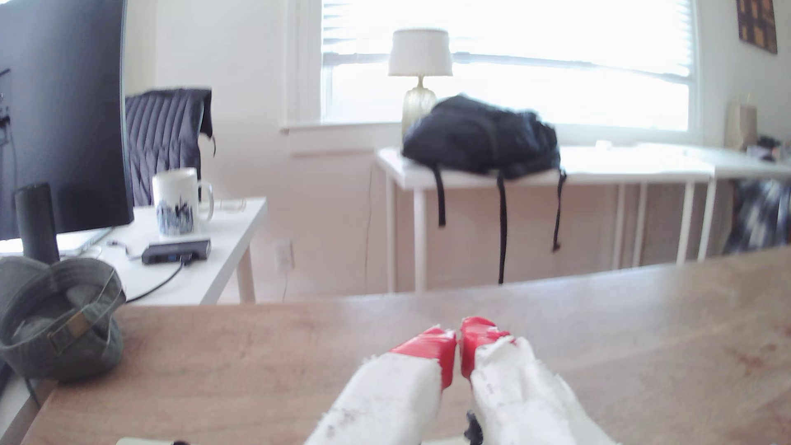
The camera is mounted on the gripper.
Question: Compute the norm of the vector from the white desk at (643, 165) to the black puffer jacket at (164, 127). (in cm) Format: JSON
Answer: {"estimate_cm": 147.6}

